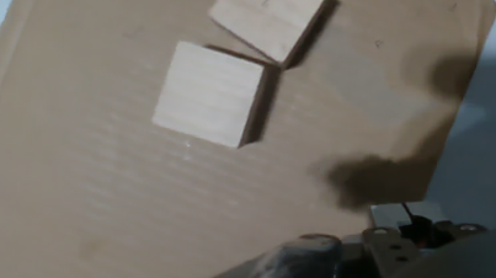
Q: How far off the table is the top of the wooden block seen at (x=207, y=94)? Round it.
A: 5 cm
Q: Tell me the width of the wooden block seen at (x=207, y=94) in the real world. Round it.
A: 5 cm
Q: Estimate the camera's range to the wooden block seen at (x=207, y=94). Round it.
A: 30 cm
